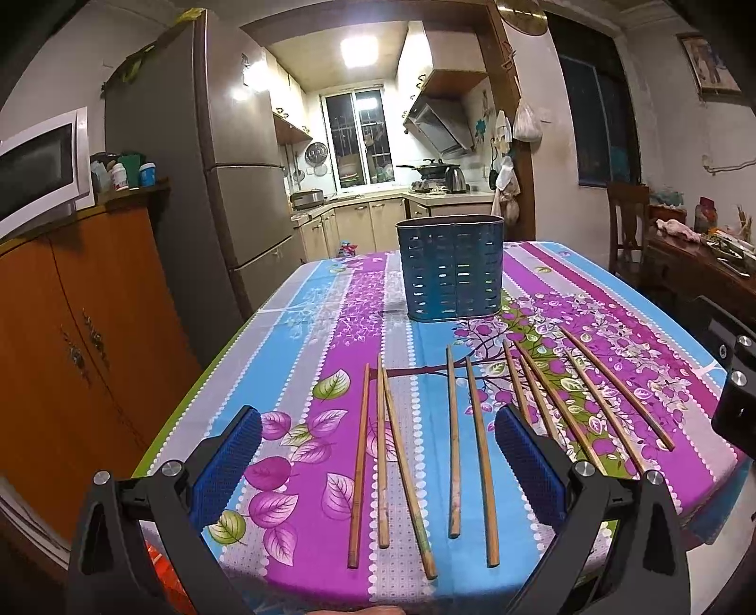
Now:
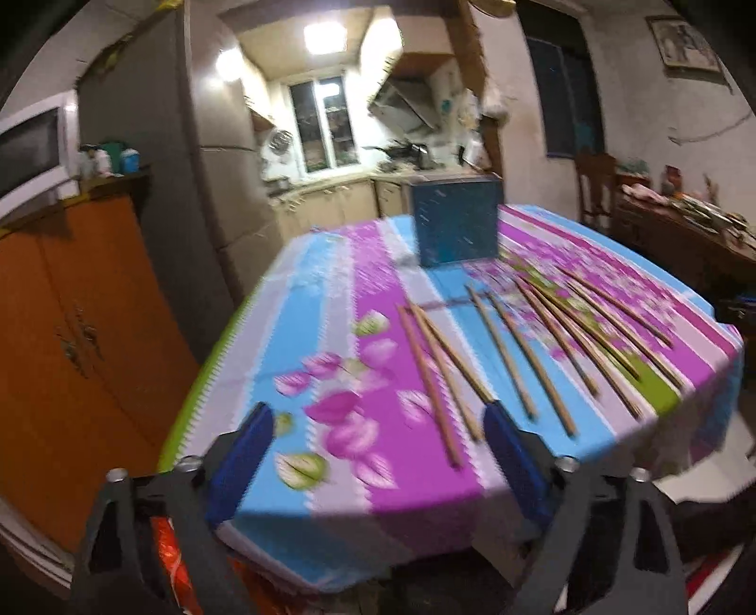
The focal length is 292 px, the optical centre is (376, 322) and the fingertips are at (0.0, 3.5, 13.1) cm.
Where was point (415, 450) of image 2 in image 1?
[321, 537]
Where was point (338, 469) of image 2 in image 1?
[251, 533]
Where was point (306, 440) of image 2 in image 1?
[236, 498]
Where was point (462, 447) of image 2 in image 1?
[367, 549]
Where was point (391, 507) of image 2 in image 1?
[281, 582]
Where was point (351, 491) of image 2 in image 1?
[255, 557]
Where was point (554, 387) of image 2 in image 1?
[493, 501]
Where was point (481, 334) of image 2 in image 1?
[439, 415]
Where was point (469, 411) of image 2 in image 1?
[386, 513]
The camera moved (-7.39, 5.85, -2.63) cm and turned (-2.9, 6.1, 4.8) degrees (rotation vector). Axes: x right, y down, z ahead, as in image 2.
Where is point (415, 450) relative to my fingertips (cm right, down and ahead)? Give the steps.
Same point in image 1: (321, 537)
Lens distortion: too large to triangulate
Depth ≈ 19.7 cm
Right of the camera ≈ 2.8 cm
Down from the camera ≈ 9.3 cm
From the fingertips = (right, down, depth) - fingertips = (2.8, 9.3, 19.7) - (0.0, 3.5, 13.1) = (2.8, 5.8, 6.6) cm
Would closing now pinch that exact spot? no
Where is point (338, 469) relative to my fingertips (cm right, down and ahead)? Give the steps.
Same point in image 1: (251, 533)
Lens distortion: too large to triangulate
Depth ≈ 19.1 cm
Right of the camera ≈ -2.8 cm
Down from the camera ≈ 10.7 cm
From the fingertips = (right, down, depth) - fingertips = (-2.8, 10.7, 19.1) - (0.0, 3.5, 13.1) = (-2.8, 7.2, 6.0) cm
Would closing now pinch that exact spot? no
